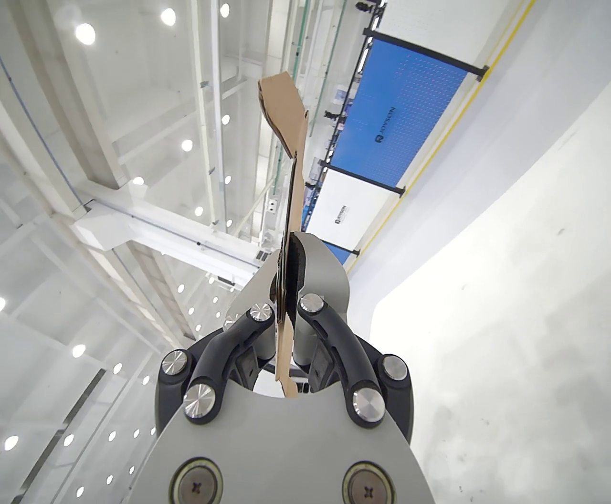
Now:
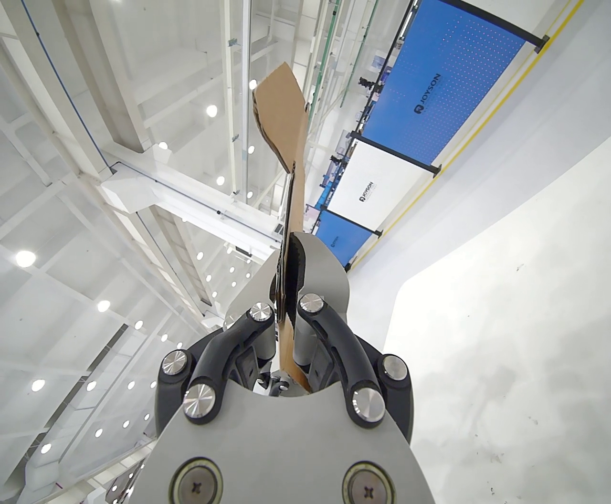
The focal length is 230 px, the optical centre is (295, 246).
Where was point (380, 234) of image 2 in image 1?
[358, 253]
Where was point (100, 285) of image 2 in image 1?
[73, 328]
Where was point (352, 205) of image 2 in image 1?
[329, 228]
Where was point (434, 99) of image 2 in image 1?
[393, 127]
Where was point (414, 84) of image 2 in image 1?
[374, 115]
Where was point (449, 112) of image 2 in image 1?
[408, 138]
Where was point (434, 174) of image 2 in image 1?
[400, 195]
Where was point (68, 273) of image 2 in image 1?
[40, 318]
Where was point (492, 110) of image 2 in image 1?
[446, 134]
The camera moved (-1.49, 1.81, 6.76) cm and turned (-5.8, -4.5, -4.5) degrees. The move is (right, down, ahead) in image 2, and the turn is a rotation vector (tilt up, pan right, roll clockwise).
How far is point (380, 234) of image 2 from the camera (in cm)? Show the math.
Match in image 1: (358, 253)
Lens distortion: small
Corrected for the turn = (358, 253) rotated by (5.8, 4.5, 4.5) degrees = (378, 235)
Disparity in x = 378 − 380 = -2 px, too small to triangulate
Depth ≈ 384.4 cm
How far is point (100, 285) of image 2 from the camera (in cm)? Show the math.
Match in image 1: (73, 328)
Lens distortion: too large to triangulate
Depth ≈ 378.7 cm
